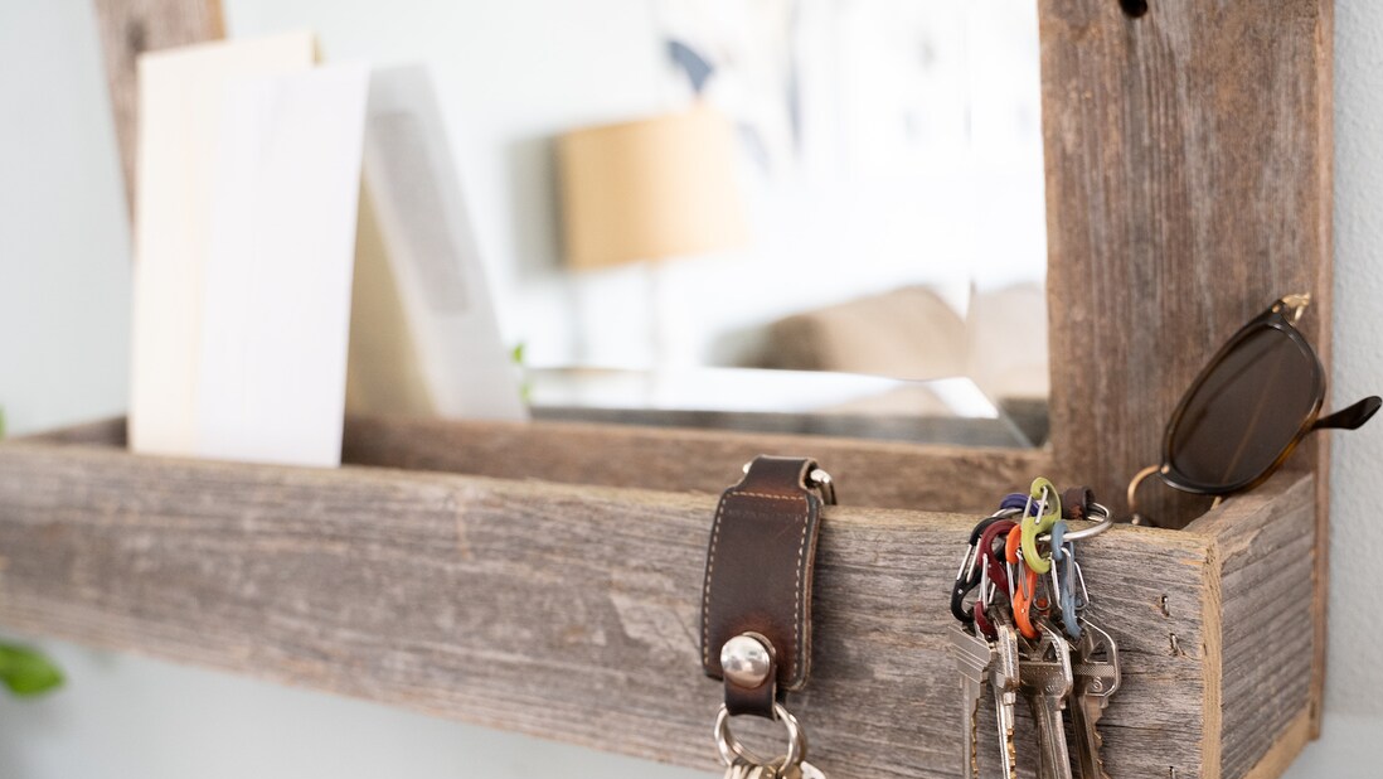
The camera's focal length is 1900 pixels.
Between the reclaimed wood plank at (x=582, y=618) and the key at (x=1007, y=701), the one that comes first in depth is the key.
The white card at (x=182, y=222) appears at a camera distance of eighty-nine centimetres.
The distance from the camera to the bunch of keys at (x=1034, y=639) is fifty-nine centimetres.
